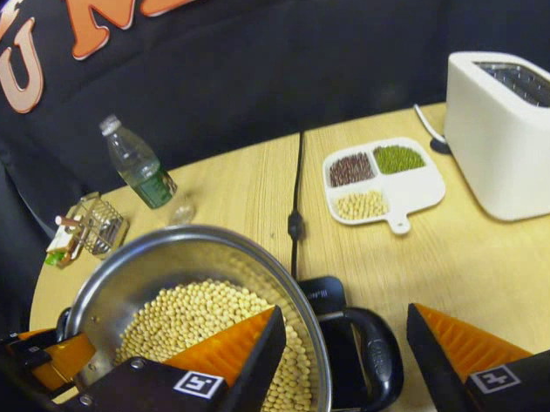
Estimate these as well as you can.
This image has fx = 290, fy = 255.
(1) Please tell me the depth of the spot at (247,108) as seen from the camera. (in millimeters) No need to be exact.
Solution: Roughly 539 mm.
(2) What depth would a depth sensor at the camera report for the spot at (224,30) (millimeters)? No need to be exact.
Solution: Roughly 409 mm.
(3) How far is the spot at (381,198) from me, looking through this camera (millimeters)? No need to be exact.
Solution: Roughly 328 mm.
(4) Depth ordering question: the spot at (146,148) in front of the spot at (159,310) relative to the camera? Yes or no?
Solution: No.
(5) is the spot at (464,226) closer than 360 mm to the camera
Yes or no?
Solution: Yes.
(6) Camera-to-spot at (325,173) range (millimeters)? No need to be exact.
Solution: Roughly 397 mm.
